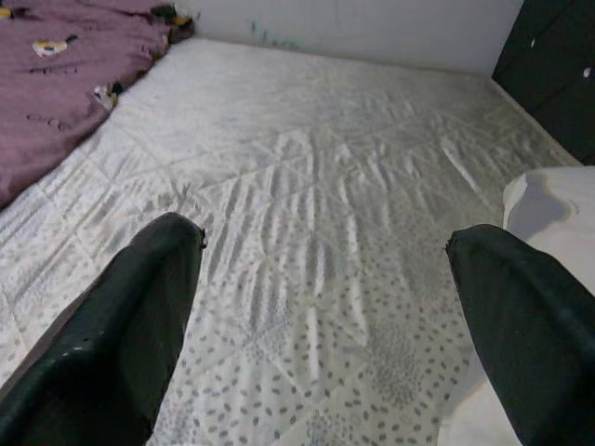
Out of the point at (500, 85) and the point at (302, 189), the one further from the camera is the point at (500, 85).
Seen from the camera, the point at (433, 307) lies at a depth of 52 cm.
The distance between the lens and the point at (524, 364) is 7 cm.
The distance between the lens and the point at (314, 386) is 42 cm.
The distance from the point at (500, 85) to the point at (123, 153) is 117 cm.
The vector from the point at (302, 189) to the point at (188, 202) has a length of 20 cm.
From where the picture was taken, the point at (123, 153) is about 72 cm away.
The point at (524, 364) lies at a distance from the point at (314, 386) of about 38 cm.
